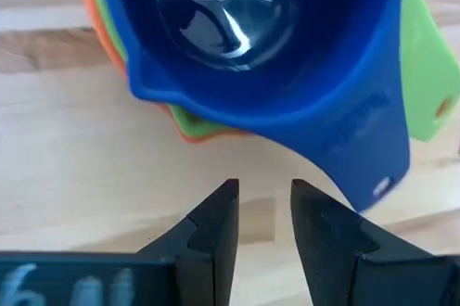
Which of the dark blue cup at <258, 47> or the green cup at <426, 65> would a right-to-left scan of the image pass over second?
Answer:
the dark blue cup
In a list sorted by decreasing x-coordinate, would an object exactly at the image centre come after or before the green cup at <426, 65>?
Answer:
after
